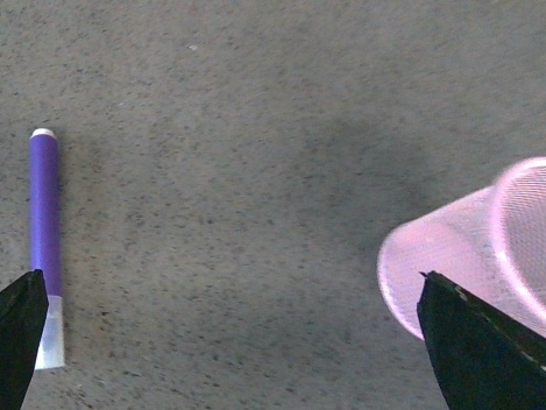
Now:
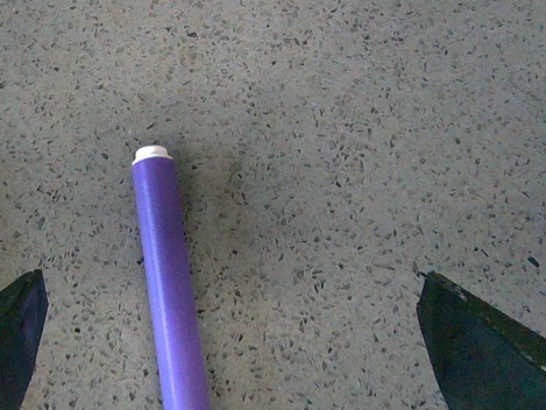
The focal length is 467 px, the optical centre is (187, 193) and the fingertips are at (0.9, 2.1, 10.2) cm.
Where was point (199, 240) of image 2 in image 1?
[68, 190]
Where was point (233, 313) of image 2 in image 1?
[83, 236]
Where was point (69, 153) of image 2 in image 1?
out of view
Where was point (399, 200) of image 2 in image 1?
[195, 180]
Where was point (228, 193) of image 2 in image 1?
[90, 165]
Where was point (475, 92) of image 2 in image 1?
[248, 124]
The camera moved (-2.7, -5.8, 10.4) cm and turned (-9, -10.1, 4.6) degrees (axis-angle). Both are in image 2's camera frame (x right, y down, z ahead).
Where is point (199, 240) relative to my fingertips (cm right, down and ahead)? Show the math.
Same point in image 1: (68, 190)
Lens distortion: small
Corrected for the turn = (68, 190) rotated by (9, 10.1, -4.6) degrees = (149, 123)
Parallax in y = 123 - 240 = -117 px
Pixels from centre = 123 - 193 = -70 px
Depth = (focal length * move down - pixels from centre * move ahead) / parallax = (467 * (-5.8) - (-70) * 10.4) / (-117) = (-2708.6 - (-728)) / (-117) = -1980.6 / (-117) = 16.9 cm
Right of the camera = (x - centre x) * depth / focal length = (199 - 187) * 16.9 / 467 = 0.4 cm
Down from the camera = (y - centre y) * depth / focal length = (240 - 193) * 16.9 / 467 = 1.7 cm
From the fingertips = (right, down, depth) - fingertips = (0.4, 1.7, 16.9) - (0.9, 2.1, 10.2) = (-0.5, -0.4, 6.7) cm
Would closing now pinch that exact spot? no
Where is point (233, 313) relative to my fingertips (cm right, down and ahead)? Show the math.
Same point in image 1: (83, 236)
Lens distortion: small
Corrected for the turn = (83, 236) rotated by (9, 10.1, -4.6) degrees = (168, 167)
Parallax in y = 167 - 313 = -146 px
Pixels from centre = 167 - 193 = -26 px
Depth = (focal length * move down - pixels from centre * move ahead) / parallax = (467 * (-5.8) - (-26) * 10.4) / (-146) = (-2708.6 - (-270.4)) / (-146) = -2438.2 / (-146) = 16.7 cm
Right of the camera = (x - centre x) * depth / focal length = (233 - 187) * 16.7 / 467 = 1.6 cm
Down from the camera = (y - centre y) * depth / focal length = (313 - 193) * 16.7 / 467 = 4.3 cm
From the fingertips = (right, down, depth) - fingertips = (1.6, 4.3, 16.7) - (0.9, 2.1, 10.2) = (0.7, 2.2, 6.5) cm
Would closing now pinch that exact spot? no
